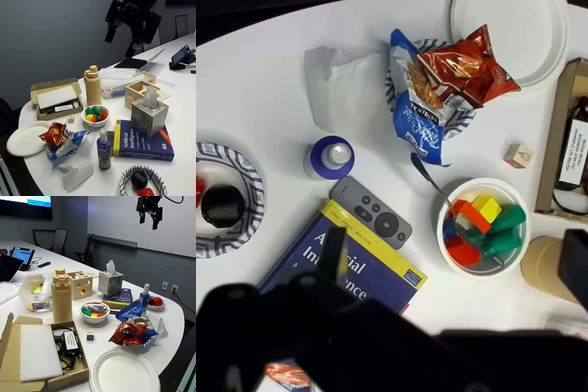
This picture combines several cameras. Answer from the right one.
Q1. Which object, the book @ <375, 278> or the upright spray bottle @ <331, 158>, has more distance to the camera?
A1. The book is deeper.

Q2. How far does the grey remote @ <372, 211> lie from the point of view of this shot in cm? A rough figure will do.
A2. I'd say 61 centimetres.

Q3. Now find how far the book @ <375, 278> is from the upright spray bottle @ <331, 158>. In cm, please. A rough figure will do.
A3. Looks like 23 centimetres.

